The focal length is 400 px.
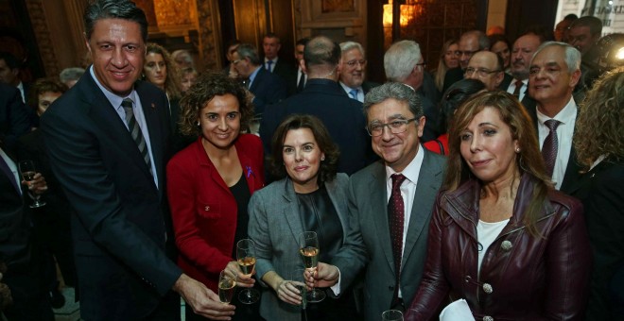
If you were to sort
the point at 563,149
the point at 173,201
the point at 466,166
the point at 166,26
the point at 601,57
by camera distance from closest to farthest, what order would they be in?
the point at 466,166, the point at 173,201, the point at 563,149, the point at 601,57, the point at 166,26

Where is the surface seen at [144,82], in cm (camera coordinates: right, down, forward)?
(-106, -49, 251)

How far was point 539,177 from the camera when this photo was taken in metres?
1.75

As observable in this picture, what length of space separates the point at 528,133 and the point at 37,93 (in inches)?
173

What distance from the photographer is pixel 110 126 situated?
2.01 metres

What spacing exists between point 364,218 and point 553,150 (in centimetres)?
162

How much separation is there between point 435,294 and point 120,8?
6.91ft

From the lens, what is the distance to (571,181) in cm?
258

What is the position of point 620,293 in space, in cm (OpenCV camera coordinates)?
(148, 64, 190)

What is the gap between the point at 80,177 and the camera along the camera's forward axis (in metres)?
1.94

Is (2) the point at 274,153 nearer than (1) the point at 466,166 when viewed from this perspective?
No

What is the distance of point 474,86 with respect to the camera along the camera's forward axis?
2941mm

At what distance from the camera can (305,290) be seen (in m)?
2.08

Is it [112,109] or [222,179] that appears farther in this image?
[222,179]

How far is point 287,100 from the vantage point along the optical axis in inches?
128

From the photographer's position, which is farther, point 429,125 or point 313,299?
point 429,125

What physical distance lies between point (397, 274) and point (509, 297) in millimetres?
589

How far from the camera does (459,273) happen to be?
1.84 m

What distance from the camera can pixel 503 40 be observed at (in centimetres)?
589

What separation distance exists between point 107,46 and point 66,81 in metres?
3.15

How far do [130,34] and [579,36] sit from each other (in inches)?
220

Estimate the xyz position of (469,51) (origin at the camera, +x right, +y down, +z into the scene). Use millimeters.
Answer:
(2121, -1471, 5352)

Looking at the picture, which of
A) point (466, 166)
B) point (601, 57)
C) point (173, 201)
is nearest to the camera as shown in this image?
point (466, 166)
